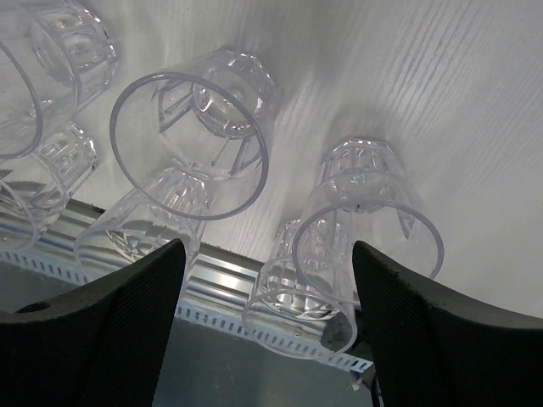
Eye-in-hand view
How far does the camera sit from the spot at pixel 101,15 (inches)?
8.6 inches.
What's the depth of the spot at pixel 168,363 in this frame (inches)?
19.5 inches.
Need the farther of the spot at pixel 405,298 and the spot at pixel 245,150 from the camera.
The spot at pixel 245,150.
What's the distance from my viewpoint to the spot at pixel 245,68 (inches)?
8.3 inches.
Report the depth value at the spot at pixel 368,264. Give it in inches.
4.8 inches.
Depth of the spot at pixel 418,242 from the viewer (inches)?
11.1 inches.
